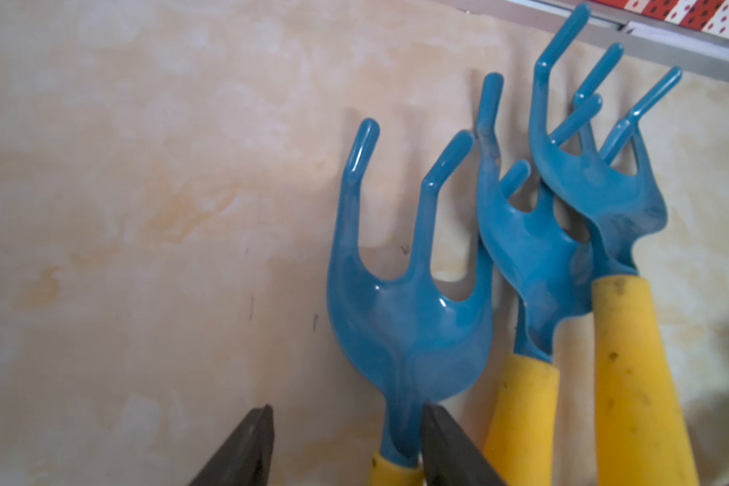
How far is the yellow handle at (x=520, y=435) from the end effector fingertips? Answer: The straight-line distance between the gripper tips and the yellow handle at (x=520, y=435) is 0.060 m.
